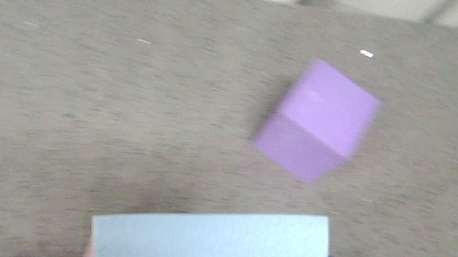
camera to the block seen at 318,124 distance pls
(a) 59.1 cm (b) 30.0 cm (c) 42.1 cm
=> b
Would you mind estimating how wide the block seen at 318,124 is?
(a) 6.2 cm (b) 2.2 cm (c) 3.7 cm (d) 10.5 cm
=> a
